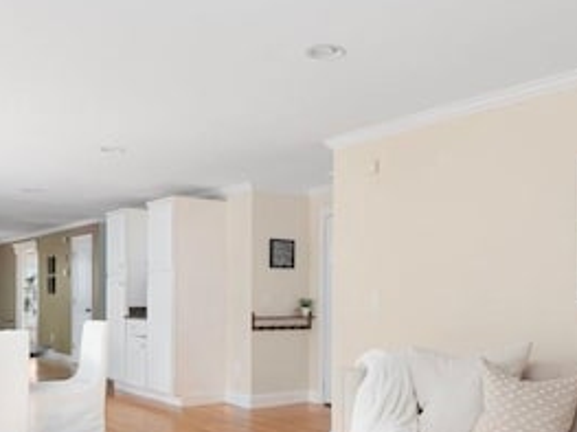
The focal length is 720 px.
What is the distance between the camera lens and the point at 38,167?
6.50 meters

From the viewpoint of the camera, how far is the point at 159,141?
543 centimetres

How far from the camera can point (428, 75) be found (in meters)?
3.81

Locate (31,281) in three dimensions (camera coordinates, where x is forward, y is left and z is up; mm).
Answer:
(13059, 4518, -1191)

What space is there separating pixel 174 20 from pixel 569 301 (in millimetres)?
2357

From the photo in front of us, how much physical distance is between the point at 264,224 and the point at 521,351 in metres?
4.40

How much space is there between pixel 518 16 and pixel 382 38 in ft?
1.96

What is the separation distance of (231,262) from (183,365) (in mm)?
1198

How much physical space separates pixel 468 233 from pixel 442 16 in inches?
62.5

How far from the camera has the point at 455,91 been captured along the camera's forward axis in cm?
407

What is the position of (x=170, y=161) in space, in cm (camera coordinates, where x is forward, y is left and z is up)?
(616, 98, 45)

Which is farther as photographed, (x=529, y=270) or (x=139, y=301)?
(x=139, y=301)

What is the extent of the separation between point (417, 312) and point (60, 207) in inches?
236

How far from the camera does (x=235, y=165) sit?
633cm

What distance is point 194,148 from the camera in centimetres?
564

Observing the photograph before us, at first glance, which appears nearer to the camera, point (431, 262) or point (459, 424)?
point (459, 424)

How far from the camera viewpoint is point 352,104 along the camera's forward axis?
436 centimetres

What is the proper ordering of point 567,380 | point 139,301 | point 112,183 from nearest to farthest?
point 567,380, point 112,183, point 139,301

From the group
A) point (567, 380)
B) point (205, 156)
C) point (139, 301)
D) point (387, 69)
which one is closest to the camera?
point (567, 380)

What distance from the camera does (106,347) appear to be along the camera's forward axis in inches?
224

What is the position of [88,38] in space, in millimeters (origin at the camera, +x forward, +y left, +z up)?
(3339, 879, 782)

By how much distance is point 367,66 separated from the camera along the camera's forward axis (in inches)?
144
